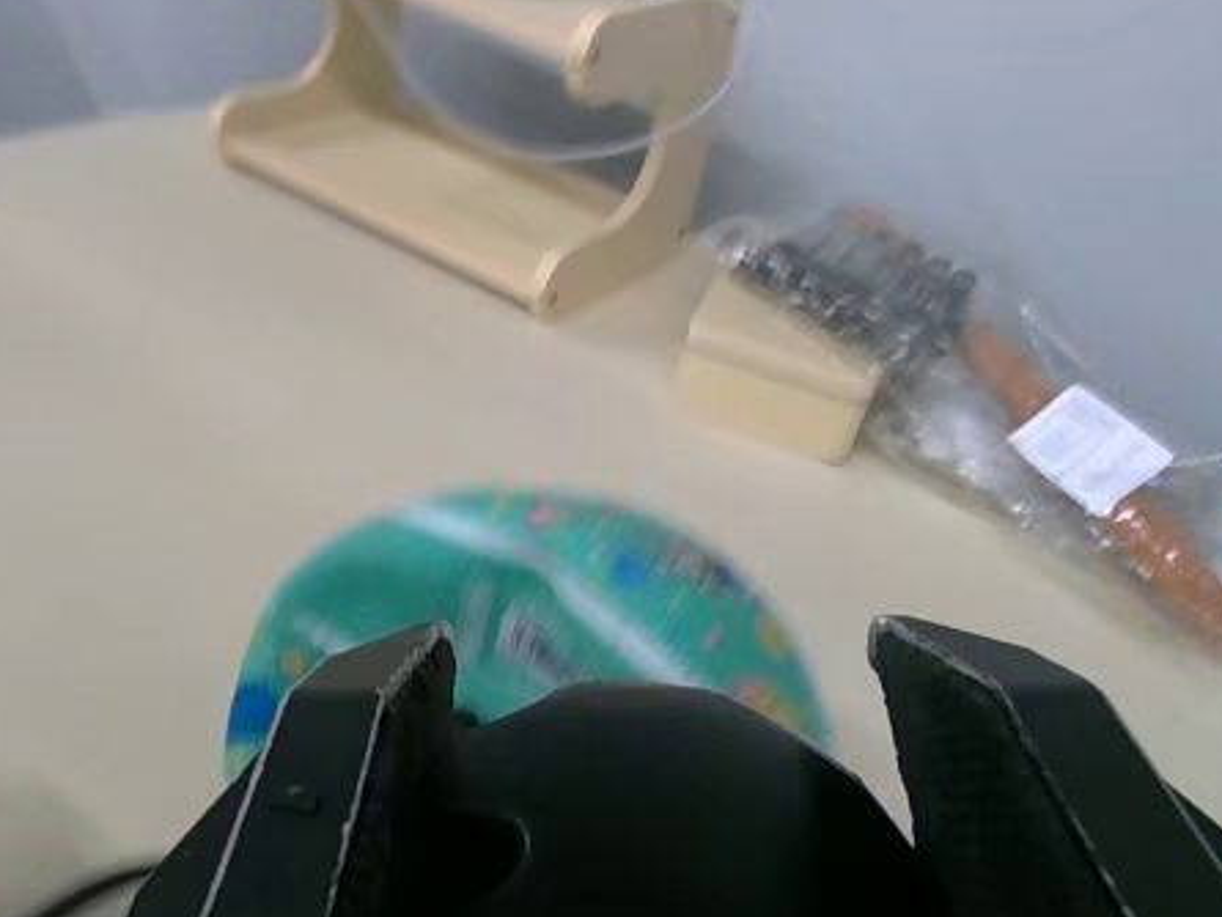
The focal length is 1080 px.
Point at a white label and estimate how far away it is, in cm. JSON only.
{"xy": [1080, 440], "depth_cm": 53.6}
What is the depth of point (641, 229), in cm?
68.3
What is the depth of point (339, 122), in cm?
79.0
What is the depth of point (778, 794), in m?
0.08
